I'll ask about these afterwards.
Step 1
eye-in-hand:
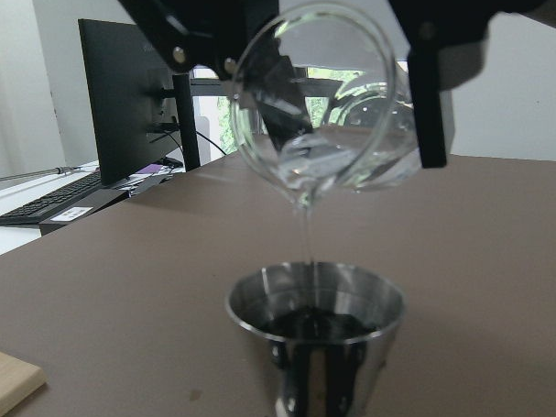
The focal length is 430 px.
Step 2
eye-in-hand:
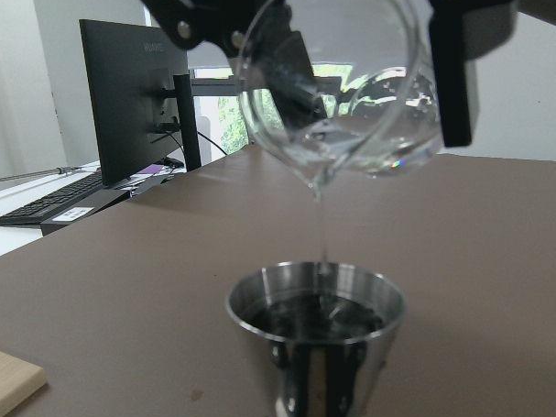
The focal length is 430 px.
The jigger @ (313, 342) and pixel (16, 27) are 249.3 centimeters apart.
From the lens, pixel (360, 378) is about 10.2 centimeters away.
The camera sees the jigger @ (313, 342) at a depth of 9.4 centimeters.
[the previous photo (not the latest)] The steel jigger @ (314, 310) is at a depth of 11.7 centimeters.
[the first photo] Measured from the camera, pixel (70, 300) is 52.2 centimeters away.
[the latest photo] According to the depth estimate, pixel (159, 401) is 36.3 centimeters from the camera.
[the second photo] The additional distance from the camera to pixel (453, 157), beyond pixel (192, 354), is 69.8 centimeters.
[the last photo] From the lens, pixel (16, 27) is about 204.3 centimeters away.
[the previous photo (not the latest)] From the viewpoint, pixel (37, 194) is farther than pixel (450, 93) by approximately 113.6 centimeters.
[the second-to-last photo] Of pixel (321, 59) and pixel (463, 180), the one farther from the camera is pixel (463, 180).
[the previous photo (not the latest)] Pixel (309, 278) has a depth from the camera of 11.8 centimeters.
